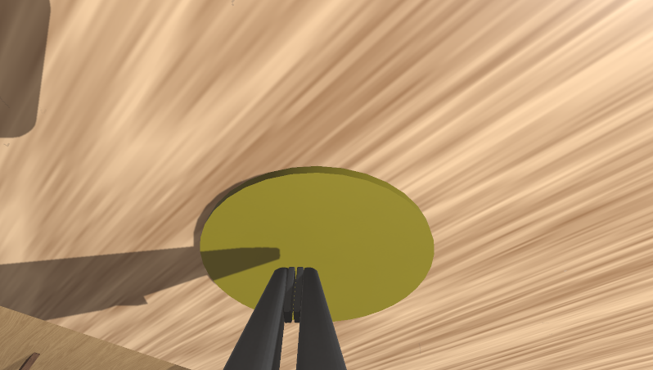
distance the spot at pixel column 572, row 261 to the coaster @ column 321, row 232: 11.7 cm
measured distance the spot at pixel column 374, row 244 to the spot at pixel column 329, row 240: 1.9 cm
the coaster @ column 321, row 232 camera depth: 11.6 cm
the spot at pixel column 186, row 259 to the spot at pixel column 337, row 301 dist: 7.5 cm
